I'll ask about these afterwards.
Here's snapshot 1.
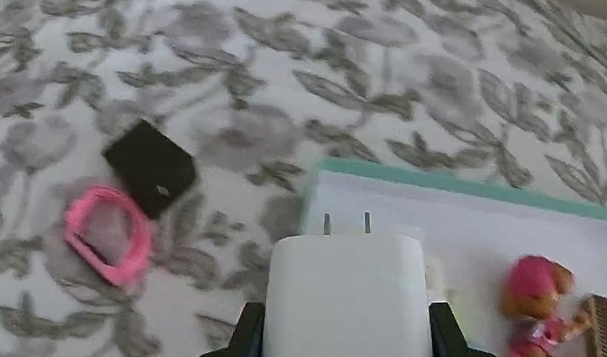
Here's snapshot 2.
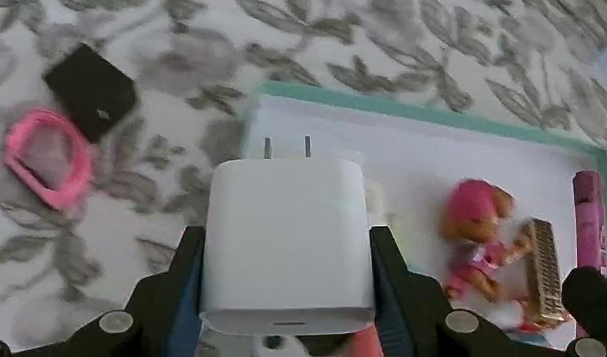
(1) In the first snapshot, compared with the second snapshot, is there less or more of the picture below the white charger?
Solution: Less
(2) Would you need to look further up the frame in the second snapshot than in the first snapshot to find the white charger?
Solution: Yes
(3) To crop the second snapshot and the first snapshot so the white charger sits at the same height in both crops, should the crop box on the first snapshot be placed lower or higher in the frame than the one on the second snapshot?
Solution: Lower
